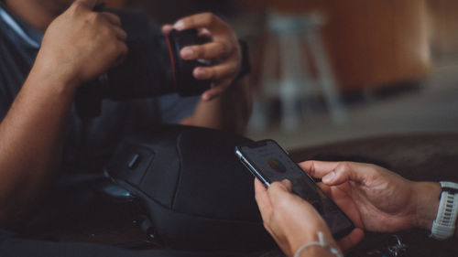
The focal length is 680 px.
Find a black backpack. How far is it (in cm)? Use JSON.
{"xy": [191, 187], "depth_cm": 76.9}
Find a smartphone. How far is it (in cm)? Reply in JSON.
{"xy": [301, 182], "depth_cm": 75.7}
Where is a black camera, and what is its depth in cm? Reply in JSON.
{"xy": [145, 68], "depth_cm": 95.6}
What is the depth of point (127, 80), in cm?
94.4
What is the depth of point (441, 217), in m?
0.769
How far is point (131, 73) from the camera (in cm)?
94.9
